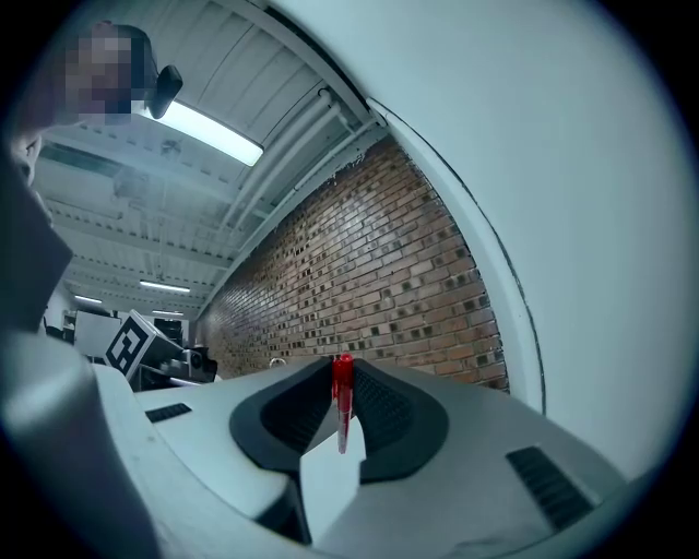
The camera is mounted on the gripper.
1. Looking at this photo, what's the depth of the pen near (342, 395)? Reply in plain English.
0.10 m.
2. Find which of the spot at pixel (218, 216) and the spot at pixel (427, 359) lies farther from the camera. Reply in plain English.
The spot at pixel (218, 216).
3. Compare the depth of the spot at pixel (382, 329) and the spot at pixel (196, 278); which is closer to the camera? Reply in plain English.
The nearer one is the spot at pixel (382, 329).
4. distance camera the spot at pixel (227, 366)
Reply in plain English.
Somewhere near 2.17 m.
